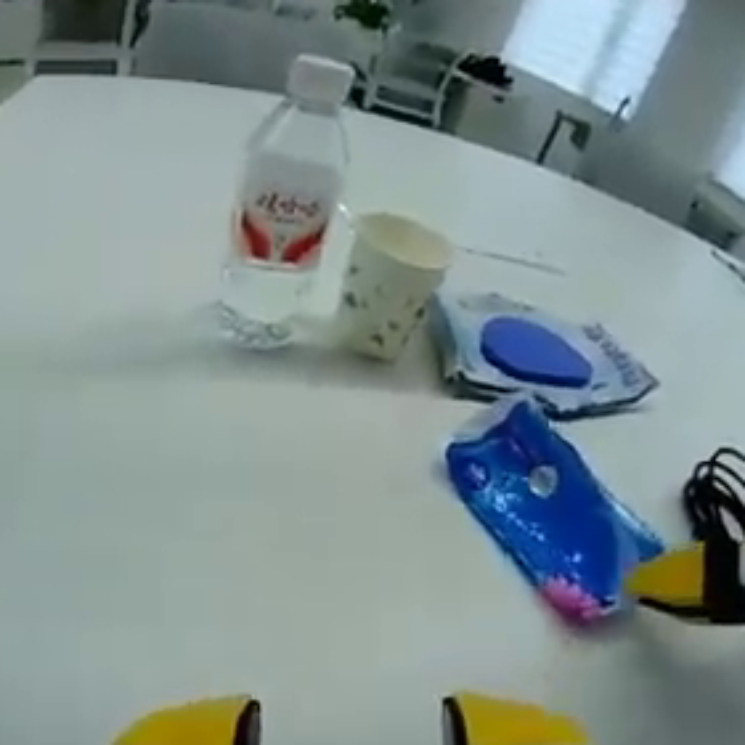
The width across the paper cup works out to 53 millimeters.
The plastic-wrapped bottle at x=298, y=149 and the paper cup at x=399, y=261 sit about 87 millimeters from each other.
